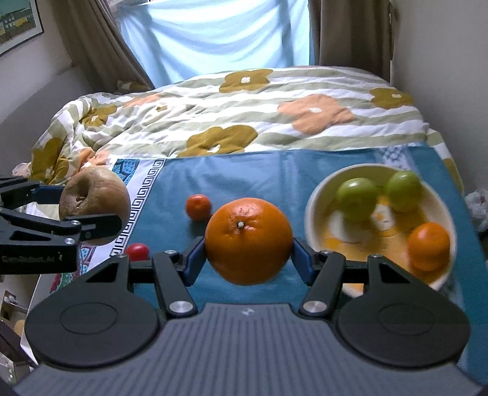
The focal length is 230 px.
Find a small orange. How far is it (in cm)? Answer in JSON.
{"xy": [248, 235], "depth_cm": 11.6}
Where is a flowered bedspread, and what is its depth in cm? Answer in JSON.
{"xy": [316, 107], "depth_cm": 81.6}
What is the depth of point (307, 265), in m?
0.10
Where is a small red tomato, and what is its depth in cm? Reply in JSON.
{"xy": [138, 252], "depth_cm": 26.5}
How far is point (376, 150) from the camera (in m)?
0.35
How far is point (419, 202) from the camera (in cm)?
23.6
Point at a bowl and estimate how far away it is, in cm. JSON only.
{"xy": [436, 212], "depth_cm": 22.5}
